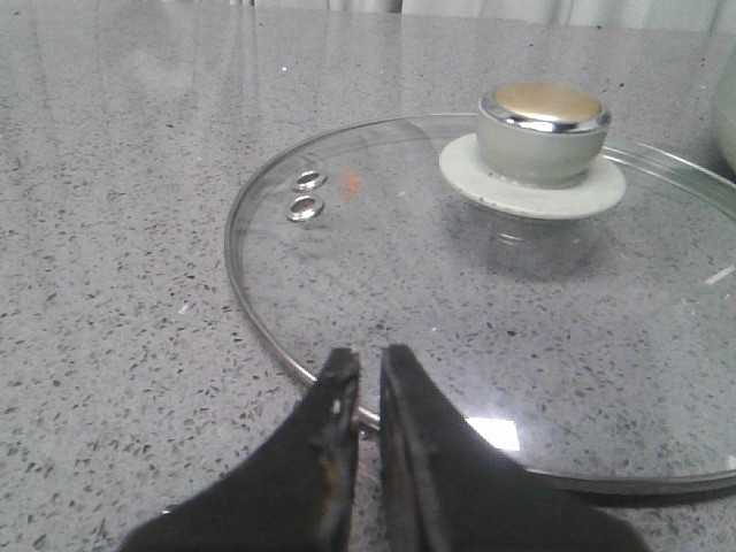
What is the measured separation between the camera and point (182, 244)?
0.233 metres

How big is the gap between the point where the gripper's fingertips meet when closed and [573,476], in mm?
69

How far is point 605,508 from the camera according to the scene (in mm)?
147

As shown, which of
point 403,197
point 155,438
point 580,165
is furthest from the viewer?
point 403,197

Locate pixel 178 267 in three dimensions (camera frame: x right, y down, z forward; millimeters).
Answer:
(-73, 6, 220)

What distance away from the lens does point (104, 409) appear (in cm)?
16.3

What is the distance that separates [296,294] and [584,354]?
103 millimetres

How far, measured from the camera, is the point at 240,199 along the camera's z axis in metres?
0.265

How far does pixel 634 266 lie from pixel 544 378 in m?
0.084

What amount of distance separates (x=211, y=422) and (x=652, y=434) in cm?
12.7

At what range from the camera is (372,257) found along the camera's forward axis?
0.232m

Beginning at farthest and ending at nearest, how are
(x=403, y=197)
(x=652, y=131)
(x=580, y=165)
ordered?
(x=652, y=131) → (x=403, y=197) → (x=580, y=165)

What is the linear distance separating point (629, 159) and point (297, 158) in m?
0.188

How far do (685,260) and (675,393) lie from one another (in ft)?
0.277

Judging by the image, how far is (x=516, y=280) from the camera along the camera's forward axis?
22.4cm

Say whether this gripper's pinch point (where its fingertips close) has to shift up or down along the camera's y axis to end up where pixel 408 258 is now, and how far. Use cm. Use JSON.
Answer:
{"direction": "up", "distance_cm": 3.1}

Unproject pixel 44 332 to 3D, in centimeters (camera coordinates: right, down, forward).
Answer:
(-10.6, 2.6, 18.7)

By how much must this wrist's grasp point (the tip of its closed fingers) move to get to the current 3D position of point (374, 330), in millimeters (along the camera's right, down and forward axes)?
(2, -6, 80)

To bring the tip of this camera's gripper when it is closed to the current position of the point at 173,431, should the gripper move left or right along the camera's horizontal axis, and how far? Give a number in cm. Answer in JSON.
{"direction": "left", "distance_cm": 5.4}

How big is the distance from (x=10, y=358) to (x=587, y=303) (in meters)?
0.197

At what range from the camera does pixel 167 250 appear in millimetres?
229

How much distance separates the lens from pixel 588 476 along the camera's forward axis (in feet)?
0.497

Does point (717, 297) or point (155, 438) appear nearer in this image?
point (155, 438)

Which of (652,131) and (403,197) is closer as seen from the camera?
(403,197)

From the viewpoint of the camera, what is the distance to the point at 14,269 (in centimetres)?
21.4

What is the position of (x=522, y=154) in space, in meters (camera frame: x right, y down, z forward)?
(0.056, -0.036, 0.206)

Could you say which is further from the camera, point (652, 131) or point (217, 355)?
point (652, 131)
